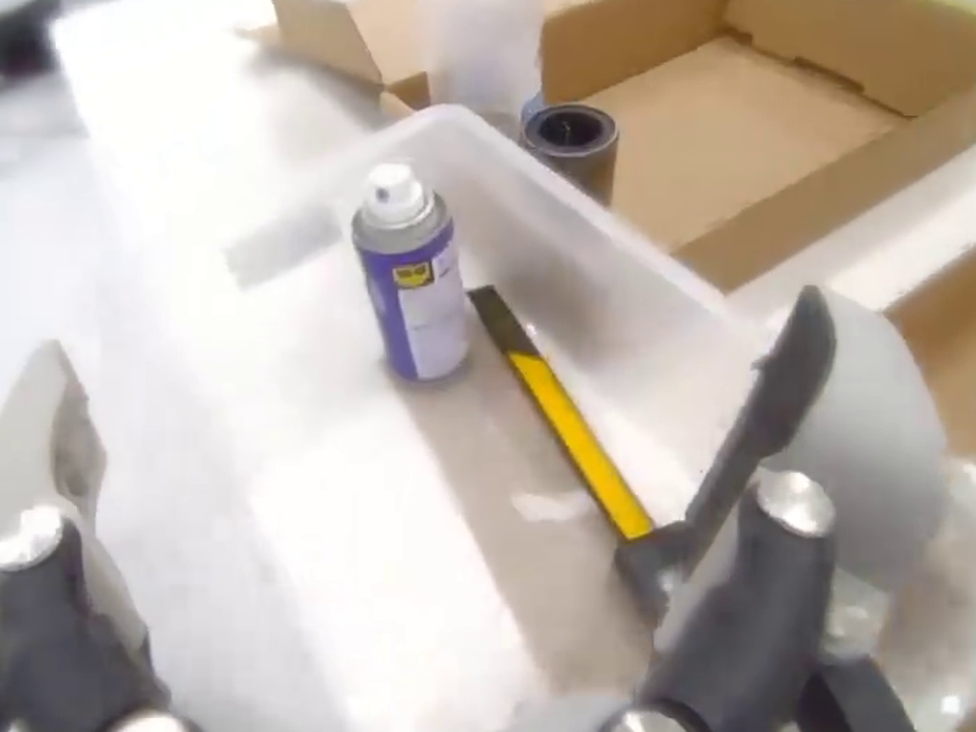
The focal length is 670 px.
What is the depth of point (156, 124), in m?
0.57
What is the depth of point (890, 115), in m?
0.43
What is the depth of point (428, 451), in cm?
31.7
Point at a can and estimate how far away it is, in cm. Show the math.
Location: (409, 283)
Edges: (367, 285), (458, 258)
Span in pixels = √((458 − 367)² + (285 − 258)²) = 95 px
Physical span ≈ 4.1 cm
Distance from the camera = focal length × physical span ÷ span in pixels = 670 × 4.1 ÷ 95 = 28.9 cm
